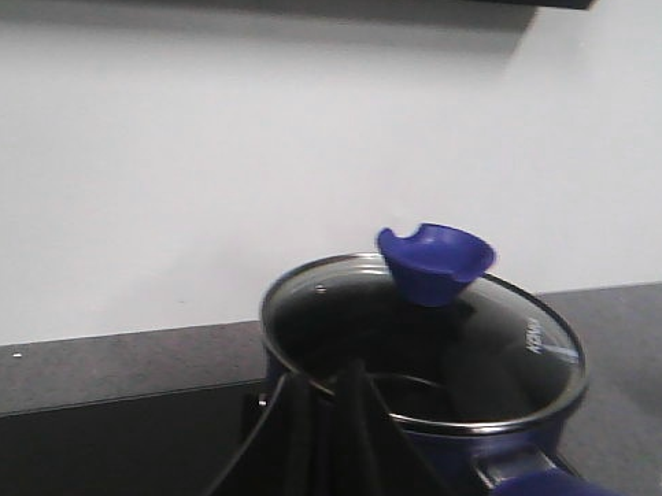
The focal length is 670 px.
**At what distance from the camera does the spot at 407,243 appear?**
34.8 cm

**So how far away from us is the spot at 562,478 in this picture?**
27.4 cm

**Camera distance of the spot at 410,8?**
56.2 cm

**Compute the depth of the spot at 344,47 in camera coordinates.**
55.5 cm

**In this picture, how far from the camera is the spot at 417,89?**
59.3 cm

